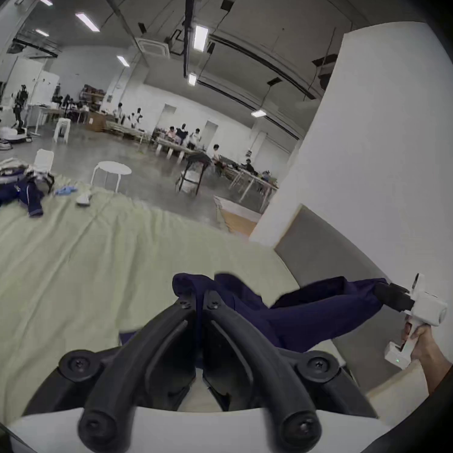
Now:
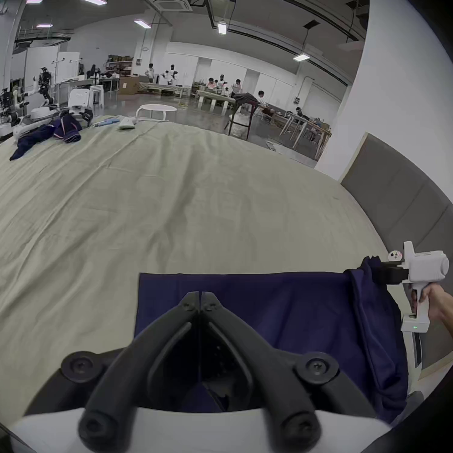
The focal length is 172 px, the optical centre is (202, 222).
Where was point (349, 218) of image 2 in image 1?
[273, 289]
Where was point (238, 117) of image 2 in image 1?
[190, 173]
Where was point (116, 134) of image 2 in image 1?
[74, 212]
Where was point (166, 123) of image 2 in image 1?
[118, 199]
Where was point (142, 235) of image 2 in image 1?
[101, 329]
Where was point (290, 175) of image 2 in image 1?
[221, 256]
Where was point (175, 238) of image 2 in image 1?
[123, 331]
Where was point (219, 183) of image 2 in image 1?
[156, 279]
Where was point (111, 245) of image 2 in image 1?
[82, 336]
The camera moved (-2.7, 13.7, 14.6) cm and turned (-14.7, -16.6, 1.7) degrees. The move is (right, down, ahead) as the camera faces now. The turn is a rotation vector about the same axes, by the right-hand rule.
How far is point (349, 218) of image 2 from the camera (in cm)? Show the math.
Same point in image 1: (273, 289)
Lens distortion: too large to triangulate
Depth: about 50.8 cm
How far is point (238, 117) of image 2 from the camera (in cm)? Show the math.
Same point in image 1: (190, 173)
Lens distortion: too large to triangulate
Depth: about 252.6 cm
